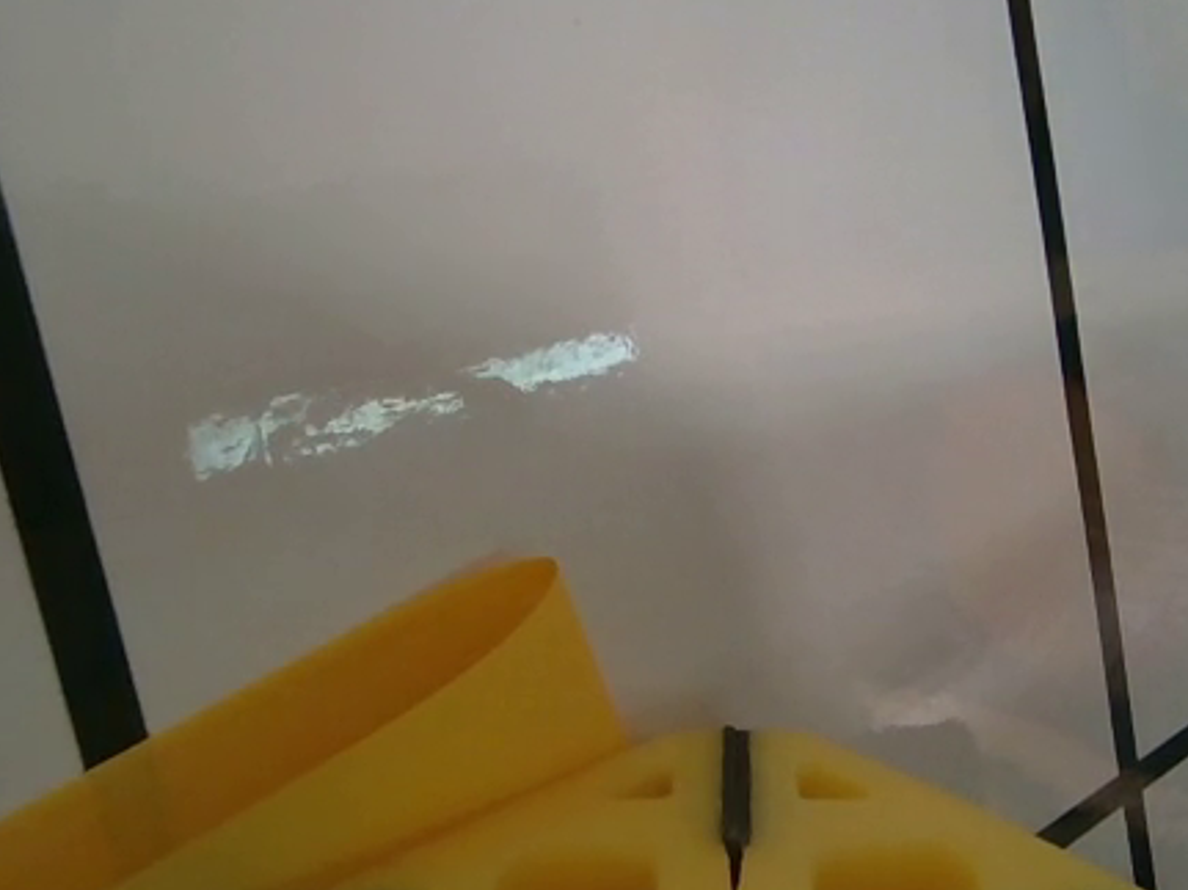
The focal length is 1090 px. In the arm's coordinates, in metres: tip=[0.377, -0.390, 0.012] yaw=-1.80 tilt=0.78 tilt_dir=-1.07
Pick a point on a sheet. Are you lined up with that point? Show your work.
Sheet: pixel (230, 836)
Going straight down, the gripper lands at: (713, 773)
Offset right in the image ~ -0.041 m
Offset up in the image ~ 0.005 m (measured parallel to the ground, though from here the point appears below the landing spot)
Image right, in the arm's axes = (cos(yaw), sin(yaw)) = (cos(-1.80), sin(-1.80)) = (-0.227, -0.974)
Image up, in the arm's axes = (-sin(yaw), cos(yaw)) = (0.974, -0.227)
Move = offset right * image right + offset up * image up = -0.041 * (-0.227, -0.974) + 0.005 * (0.974, -0.227) = (0.014, 0.039) m
New position = tip + move = (0.377, -0.390) + (0.014, 0.039) = (0.391, -0.351) m
Length of the move = sqrt(0.014**2 + 0.039**2) = 0.041 m
Lined up (within 0.02 m)? 0.041 >= 0.02, so no
